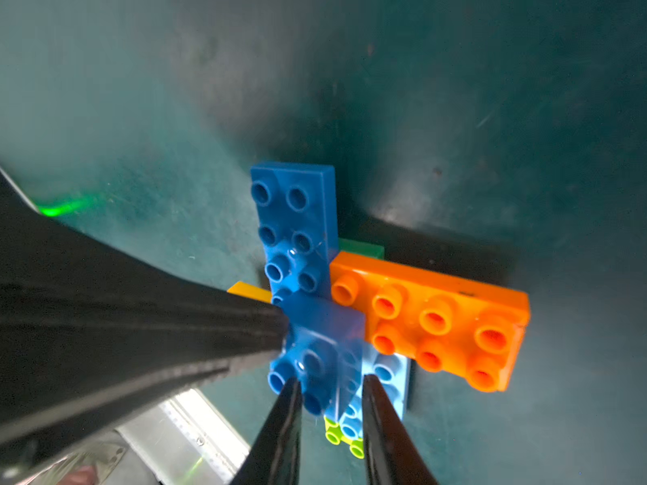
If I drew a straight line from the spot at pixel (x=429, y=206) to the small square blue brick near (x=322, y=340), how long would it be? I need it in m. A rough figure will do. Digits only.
0.06
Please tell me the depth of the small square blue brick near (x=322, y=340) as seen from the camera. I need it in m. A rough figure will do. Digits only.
0.09
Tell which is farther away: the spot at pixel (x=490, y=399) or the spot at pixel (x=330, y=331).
spot at pixel (x=490, y=399)
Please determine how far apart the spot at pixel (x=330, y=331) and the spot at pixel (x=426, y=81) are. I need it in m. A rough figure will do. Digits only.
0.08
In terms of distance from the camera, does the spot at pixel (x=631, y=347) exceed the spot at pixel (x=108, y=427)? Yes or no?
yes
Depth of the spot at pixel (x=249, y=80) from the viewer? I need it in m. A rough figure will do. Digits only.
0.12
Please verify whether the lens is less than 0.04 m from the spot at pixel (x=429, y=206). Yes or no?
no
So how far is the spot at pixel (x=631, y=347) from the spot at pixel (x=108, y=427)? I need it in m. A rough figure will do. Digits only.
0.15
